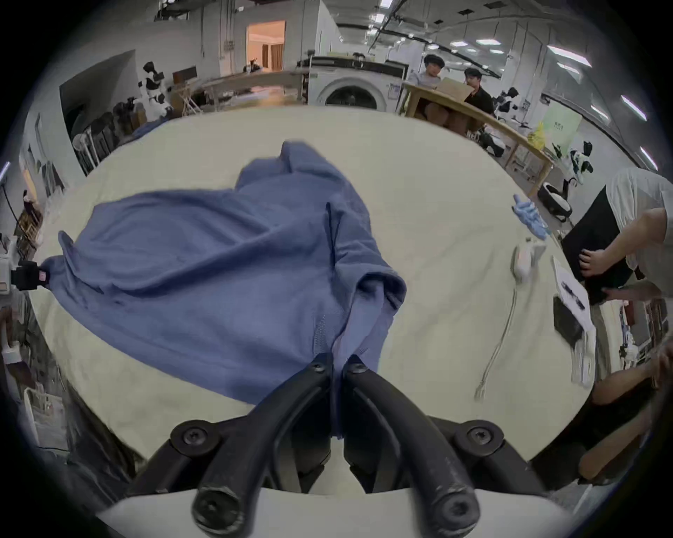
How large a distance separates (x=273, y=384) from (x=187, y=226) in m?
0.26

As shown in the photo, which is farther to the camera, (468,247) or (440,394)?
(468,247)

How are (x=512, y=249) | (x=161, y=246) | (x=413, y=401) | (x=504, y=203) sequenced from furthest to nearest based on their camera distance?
(x=504, y=203) > (x=512, y=249) > (x=161, y=246) > (x=413, y=401)

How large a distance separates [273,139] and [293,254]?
13.75 inches

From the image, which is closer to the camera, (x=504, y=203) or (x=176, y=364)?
(x=176, y=364)

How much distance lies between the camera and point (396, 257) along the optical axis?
22.7cm

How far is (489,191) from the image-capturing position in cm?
39.6

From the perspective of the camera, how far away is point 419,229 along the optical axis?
26.0cm

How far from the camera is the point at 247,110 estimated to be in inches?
24.86

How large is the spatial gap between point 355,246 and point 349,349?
4.67 inches

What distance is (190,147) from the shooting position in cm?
38.5

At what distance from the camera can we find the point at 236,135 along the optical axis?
1.386 ft

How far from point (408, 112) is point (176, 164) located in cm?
139.5

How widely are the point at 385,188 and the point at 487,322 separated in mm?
253

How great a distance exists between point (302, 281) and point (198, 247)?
159 millimetres

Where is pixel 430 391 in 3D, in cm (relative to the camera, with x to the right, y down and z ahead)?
(8.5, 11.0, 14.5)

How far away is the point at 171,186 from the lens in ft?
0.90

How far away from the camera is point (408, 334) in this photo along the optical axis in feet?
0.58

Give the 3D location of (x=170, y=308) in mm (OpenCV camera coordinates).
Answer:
(-204, 49, 186)

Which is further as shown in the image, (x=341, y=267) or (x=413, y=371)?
(x=341, y=267)

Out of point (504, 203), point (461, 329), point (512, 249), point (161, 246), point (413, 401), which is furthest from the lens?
point (504, 203)

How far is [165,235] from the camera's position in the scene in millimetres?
239

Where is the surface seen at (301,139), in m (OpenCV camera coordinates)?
(-0.082, -0.305, 0.403)
